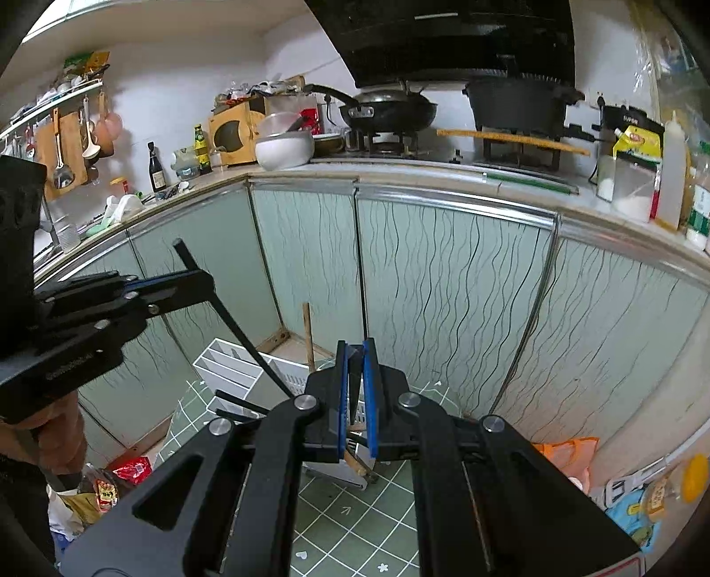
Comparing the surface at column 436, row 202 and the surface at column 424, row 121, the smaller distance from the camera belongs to the surface at column 436, row 202.
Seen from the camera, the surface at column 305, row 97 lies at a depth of 102.7 cm.
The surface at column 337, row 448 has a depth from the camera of 6.5 cm.
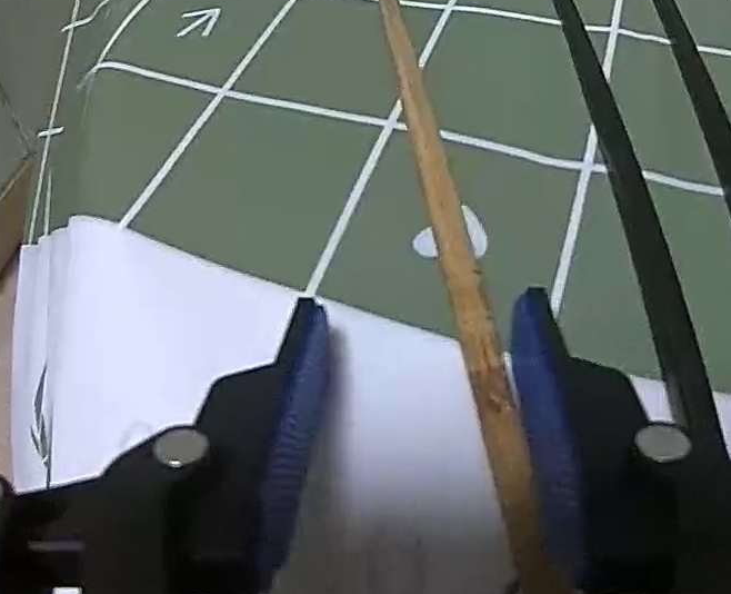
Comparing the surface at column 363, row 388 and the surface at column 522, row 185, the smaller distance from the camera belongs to the surface at column 363, row 388.
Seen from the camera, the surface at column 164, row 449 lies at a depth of 8.4 cm.
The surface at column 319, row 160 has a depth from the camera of 15.7 cm.
